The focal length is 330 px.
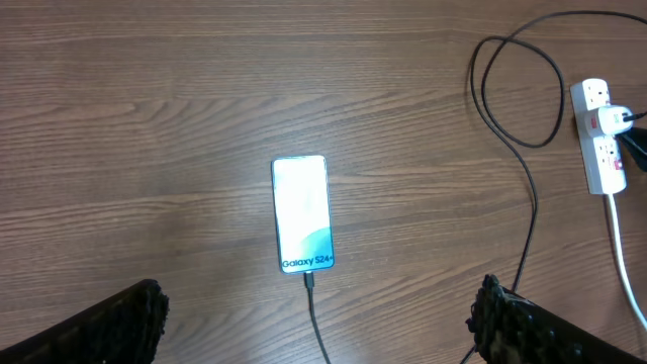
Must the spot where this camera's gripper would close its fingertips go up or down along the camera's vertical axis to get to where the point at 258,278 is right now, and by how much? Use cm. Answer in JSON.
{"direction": "down", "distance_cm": 9.5}

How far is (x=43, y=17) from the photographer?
401 mm

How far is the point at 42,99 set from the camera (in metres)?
0.395

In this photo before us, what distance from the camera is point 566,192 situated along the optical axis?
22.73 inches

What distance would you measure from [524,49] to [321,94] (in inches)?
15.22

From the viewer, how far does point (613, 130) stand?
54.1cm

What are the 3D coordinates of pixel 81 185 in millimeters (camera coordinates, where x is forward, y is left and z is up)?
(398, 297, -3)

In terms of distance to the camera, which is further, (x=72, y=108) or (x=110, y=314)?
(x=72, y=108)

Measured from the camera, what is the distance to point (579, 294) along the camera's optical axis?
0.569 metres

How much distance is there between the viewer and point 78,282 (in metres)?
0.390

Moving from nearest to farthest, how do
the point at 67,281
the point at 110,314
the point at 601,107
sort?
the point at 110,314, the point at 67,281, the point at 601,107

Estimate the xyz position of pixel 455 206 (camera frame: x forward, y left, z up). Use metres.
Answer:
(0.521, -0.208, -0.038)

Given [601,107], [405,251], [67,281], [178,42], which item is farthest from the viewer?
[601,107]

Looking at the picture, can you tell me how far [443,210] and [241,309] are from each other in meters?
0.332

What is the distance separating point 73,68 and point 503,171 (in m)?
0.642

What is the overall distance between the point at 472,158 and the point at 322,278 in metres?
0.309

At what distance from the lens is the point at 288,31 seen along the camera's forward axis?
0.476 m

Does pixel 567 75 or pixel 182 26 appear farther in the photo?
pixel 567 75

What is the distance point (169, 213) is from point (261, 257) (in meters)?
0.131

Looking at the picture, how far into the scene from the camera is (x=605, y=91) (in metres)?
0.582

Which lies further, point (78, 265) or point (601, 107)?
point (601, 107)

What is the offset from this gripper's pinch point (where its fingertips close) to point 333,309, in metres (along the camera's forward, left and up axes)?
(0.367, -0.013, -0.145)

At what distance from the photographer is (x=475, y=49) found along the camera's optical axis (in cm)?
55.2

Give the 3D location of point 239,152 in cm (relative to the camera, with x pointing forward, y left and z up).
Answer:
(44.6, 11.6, 4.1)

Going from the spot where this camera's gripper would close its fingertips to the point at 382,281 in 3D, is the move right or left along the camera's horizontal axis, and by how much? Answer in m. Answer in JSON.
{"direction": "right", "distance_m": 0.086}

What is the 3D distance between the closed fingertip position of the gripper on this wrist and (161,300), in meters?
0.047

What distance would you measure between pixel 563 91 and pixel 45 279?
0.839m
